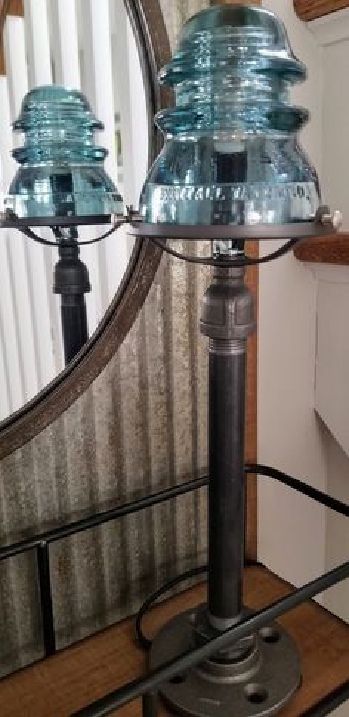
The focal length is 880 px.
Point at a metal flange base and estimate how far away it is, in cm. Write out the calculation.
Location: (229, 679)
Opposite edges: (151, 667), (299, 679)
Apparent size = sqrt((299 - 151)**2 + (679 - 667)**2) = 148 px
Actual size ~ 8.4 cm
Distance = focal length * actual size / apparent size = 880 * 8.4 / 148 = 49.9 cm
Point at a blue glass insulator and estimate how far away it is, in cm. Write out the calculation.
Location: (231, 127)
Opposite edges: (226, 223), (237, 6)
Apparent size = sqrt((237 - 226)**2 + (223 - 6)**2) = 217 px
Actual size ~ 10.5 cm
Distance = focal length * actual size / apparent size = 880 * 10.5 / 217 = 42.6 cm
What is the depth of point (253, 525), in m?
0.667
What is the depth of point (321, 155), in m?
0.632
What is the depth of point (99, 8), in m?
0.550
